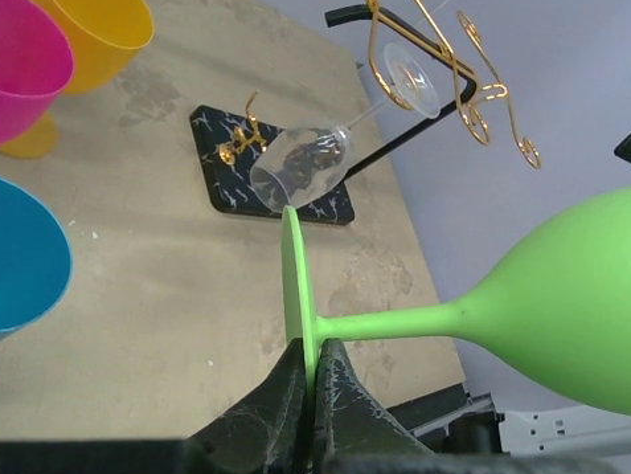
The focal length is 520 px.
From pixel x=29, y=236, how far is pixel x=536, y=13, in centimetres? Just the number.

90.1

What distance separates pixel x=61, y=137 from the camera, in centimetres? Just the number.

51.0

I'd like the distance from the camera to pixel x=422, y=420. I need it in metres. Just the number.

0.746

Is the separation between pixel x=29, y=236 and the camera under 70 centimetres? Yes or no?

Yes.

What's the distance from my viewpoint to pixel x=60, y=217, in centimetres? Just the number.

47.2

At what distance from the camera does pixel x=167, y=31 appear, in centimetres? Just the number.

69.4

